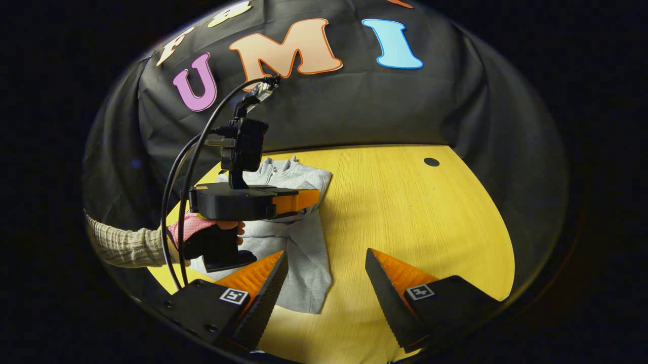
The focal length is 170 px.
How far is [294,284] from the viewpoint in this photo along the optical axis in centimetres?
21.8

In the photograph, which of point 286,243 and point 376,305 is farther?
point 286,243

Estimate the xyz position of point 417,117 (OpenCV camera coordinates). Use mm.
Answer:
(322, -273, 448)

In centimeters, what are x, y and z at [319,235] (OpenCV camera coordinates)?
(-0.9, 10.3, 28.7)

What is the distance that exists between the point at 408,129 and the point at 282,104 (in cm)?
45.6

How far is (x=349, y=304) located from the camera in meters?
0.182

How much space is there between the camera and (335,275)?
23.0 centimetres

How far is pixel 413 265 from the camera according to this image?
0.698ft

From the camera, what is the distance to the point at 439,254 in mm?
213

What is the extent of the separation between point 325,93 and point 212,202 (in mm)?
504

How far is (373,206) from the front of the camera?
33.7 cm

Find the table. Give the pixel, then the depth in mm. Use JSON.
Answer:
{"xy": [435, 227], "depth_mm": 259}

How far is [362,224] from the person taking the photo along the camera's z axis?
0.999 feet

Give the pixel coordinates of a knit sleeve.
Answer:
(121, 245)

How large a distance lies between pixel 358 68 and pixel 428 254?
59.1 centimetres

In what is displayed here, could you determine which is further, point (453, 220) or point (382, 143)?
point (382, 143)

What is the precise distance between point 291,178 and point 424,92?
0.554 metres

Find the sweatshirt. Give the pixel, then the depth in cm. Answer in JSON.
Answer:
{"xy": [298, 177], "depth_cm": 44.7}

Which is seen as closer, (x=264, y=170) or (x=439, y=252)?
(x=439, y=252)

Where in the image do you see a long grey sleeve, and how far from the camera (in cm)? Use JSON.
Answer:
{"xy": [311, 273], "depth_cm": 23.5}

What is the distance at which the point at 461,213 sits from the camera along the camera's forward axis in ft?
0.872
